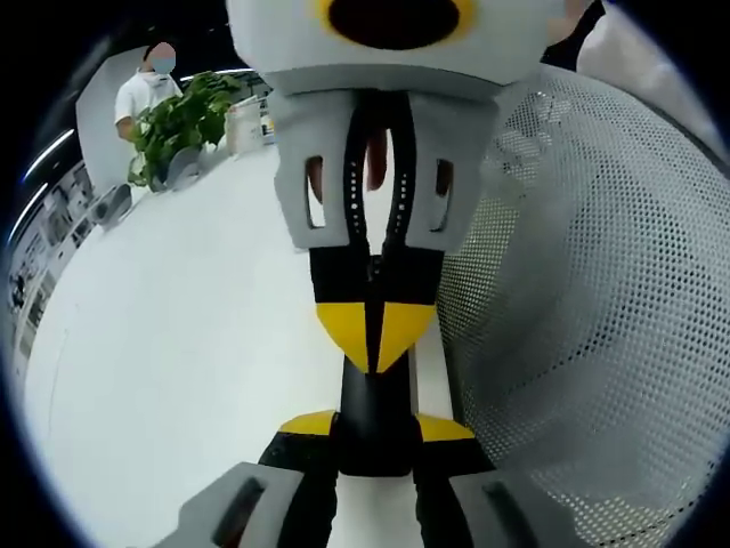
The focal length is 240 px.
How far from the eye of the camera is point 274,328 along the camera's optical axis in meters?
0.16

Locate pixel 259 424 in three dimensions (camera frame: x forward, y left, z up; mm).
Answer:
(117, 71, -77)

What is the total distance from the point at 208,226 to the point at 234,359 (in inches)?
8.29

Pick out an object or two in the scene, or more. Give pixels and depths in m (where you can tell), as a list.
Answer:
- white table (183, 341): 0.147 m
- leafy plant (177, 127)
- person (147, 91)
- black remote control (372, 416): 0.113 m

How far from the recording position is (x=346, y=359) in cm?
14.0

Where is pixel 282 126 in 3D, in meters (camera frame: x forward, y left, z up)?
(0.066, 0.035, 0.061)

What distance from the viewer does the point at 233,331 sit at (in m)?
0.16

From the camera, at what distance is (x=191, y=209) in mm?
289

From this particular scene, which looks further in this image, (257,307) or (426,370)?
(257,307)

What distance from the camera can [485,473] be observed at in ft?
0.16

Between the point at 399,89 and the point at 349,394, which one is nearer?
the point at 399,89

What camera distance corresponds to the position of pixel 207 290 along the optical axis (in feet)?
0.59

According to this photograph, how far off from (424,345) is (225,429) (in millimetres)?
143

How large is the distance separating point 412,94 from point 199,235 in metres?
0.30

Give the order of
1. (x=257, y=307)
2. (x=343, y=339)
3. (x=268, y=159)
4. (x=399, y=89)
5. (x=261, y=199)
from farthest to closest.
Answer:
(x=268, y=159) > (x=261, y=199) > (x=257, y=307) > (x=343, y=339) > (x=399, y=89)

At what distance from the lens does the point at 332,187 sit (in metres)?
0.08

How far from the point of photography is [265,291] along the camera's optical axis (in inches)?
7.13

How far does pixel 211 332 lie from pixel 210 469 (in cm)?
10.4
